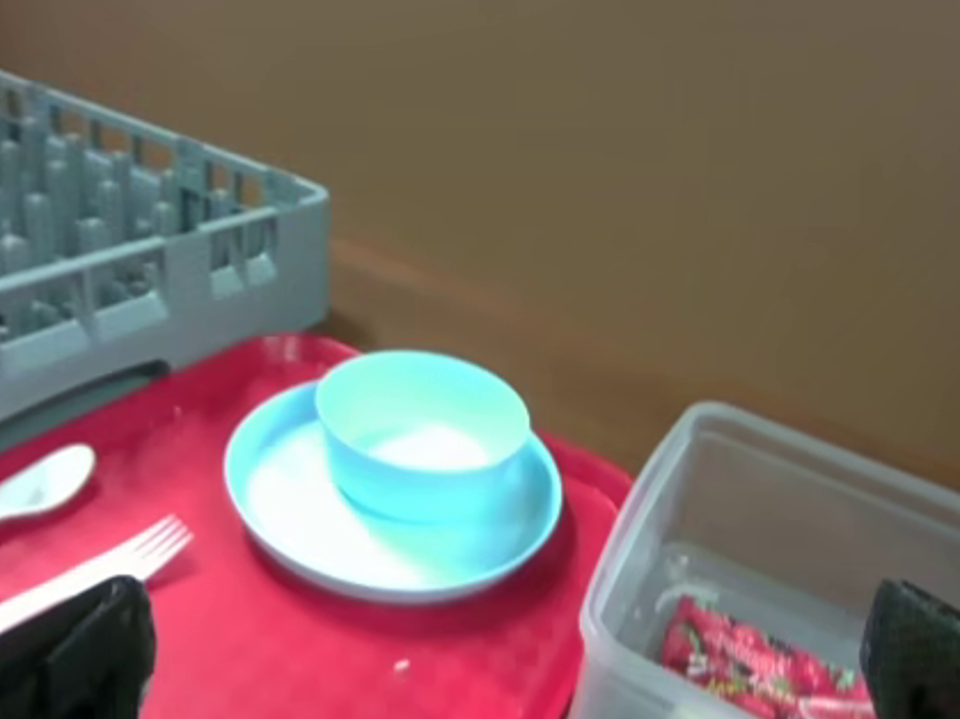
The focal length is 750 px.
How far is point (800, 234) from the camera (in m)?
0.554
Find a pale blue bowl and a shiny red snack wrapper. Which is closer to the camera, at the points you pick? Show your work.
Pale blue bowl: pixel (427, 417), depth ≈ 46.4 cm
Shiny red snack wrapper: pixel (768, 676), depth ≈ 33.9 cm
Depths: 33.9 < 46.4
Answer: shiny red snack wrapper
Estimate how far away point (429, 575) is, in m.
0.366
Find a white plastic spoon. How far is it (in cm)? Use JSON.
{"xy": [49, 482], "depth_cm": 36.5}
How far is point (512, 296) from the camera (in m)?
0.684
